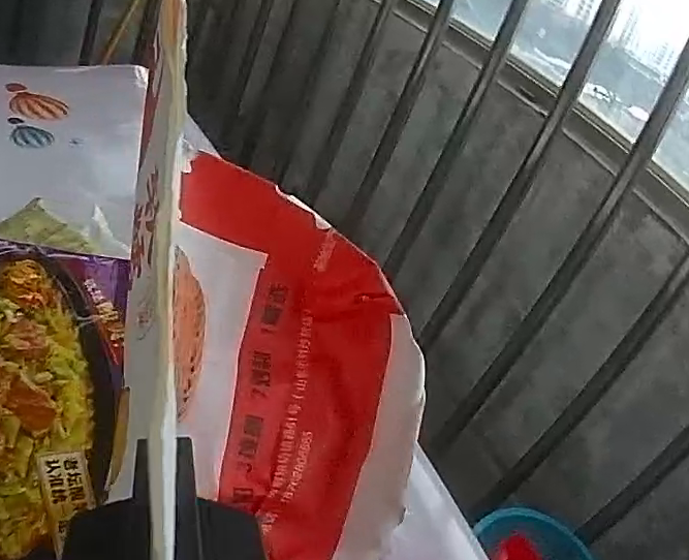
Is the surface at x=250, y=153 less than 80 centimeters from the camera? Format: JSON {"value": false}
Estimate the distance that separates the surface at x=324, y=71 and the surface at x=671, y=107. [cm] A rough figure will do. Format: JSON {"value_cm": 83}
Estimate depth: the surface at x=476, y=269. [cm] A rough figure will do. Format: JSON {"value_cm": 105}
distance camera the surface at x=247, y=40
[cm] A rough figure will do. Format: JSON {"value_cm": 160}
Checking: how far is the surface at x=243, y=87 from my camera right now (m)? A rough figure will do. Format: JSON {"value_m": 1.63}
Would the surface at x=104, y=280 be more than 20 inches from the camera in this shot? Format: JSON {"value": false}
